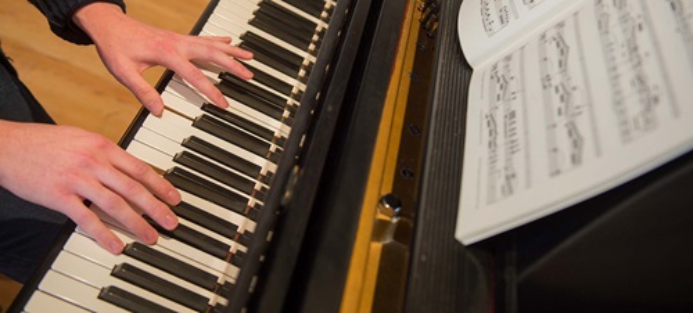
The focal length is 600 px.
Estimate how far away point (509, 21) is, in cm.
59.7
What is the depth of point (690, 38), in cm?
44.8
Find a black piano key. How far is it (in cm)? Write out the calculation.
Pixel: (171, 265)
Endpoints: (125, 247), (216, 284)
Span in pixels = √((216 - 125)² + (284 - 247)²) = 98 px
Real span ≈ 8.8 cm
Depth = focal length · real span / span in pixels = 600 · 8.8 / 98 = 53.9 cm
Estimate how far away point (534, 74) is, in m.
0.531
